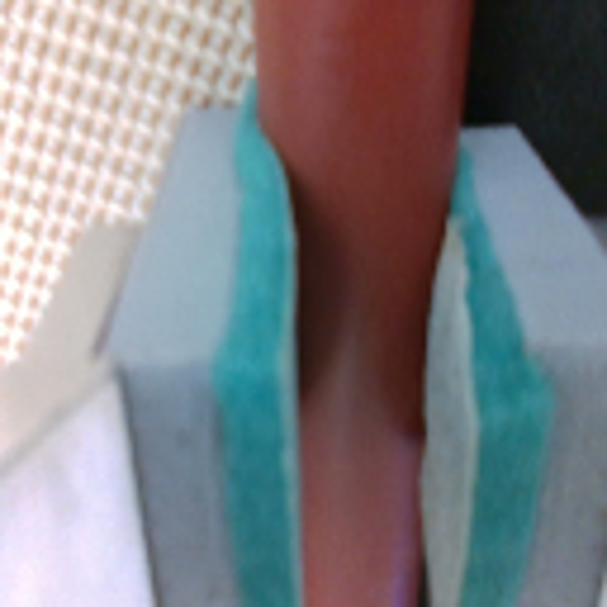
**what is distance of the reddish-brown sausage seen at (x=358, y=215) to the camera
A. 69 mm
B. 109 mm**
A.

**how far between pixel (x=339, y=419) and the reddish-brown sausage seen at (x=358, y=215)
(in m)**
0.023 m

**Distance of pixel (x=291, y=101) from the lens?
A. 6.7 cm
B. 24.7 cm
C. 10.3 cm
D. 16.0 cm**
A.

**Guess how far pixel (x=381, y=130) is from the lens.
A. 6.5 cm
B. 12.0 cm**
A.

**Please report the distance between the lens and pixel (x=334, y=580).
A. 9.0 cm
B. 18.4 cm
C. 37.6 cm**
A.

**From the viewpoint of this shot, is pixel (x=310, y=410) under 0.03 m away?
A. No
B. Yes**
A.

